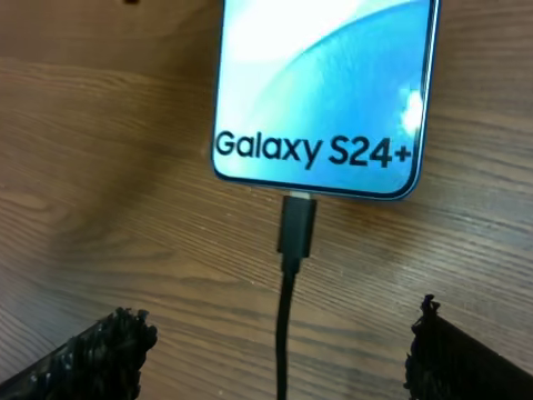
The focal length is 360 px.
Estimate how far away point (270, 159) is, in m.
0.123
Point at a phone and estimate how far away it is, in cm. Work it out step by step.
Pixel: (323, 89)
Endpoints: (219, 82), (428, 101)
Span in pixels = sqrt((428 - 219)^2 + (101 - 82)^2) = 210 px
Actual span: about 7.1 cm
Distance = focal length * actual span / span in pixels = 360 * 7.1 / 210 = 12.2 cm
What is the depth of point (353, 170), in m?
0.110
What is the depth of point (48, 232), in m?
0.382
